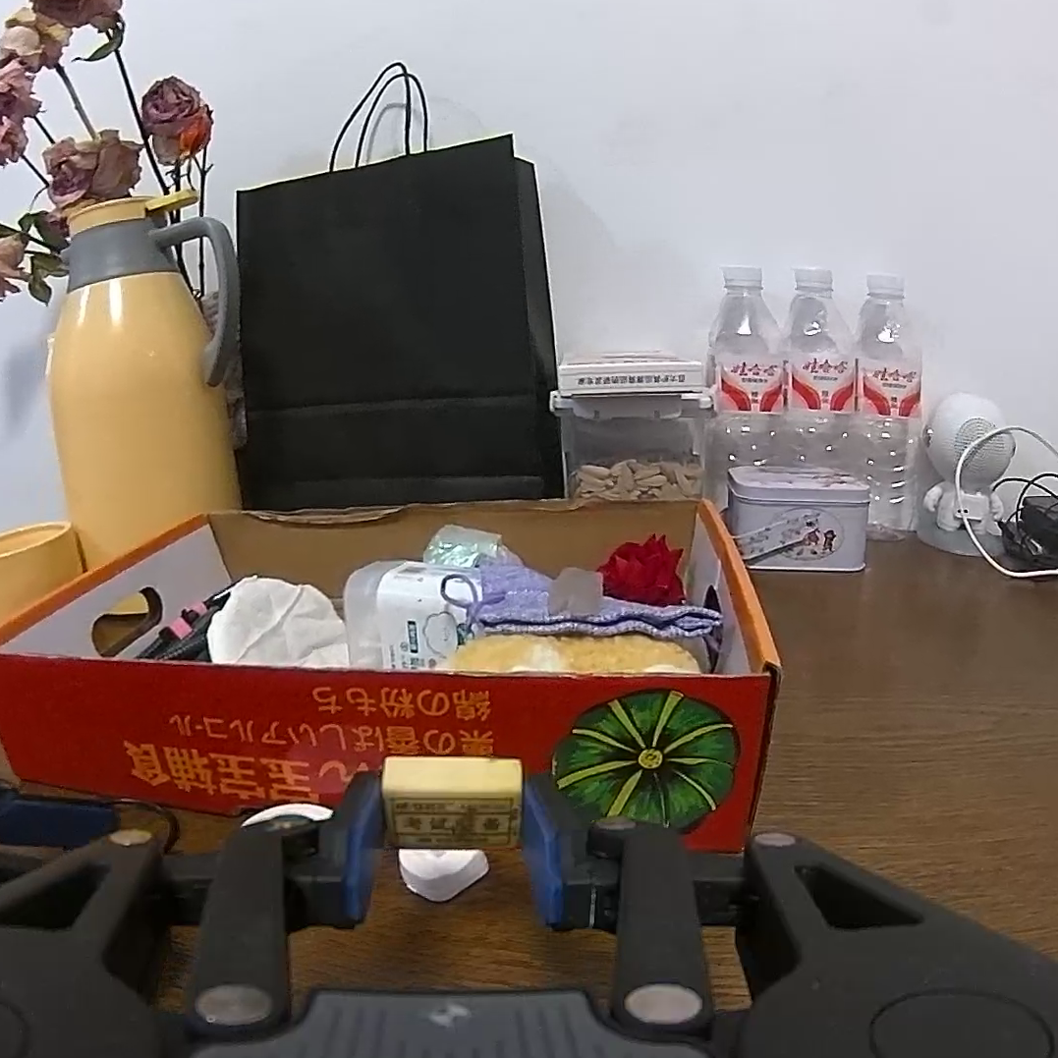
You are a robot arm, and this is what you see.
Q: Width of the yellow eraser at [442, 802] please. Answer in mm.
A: 17 millimetres
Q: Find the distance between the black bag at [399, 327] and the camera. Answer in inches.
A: 21.2 inches
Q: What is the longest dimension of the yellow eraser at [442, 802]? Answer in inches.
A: 0.9 inches
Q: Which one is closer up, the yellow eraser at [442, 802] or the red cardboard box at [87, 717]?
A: The yellow eraser
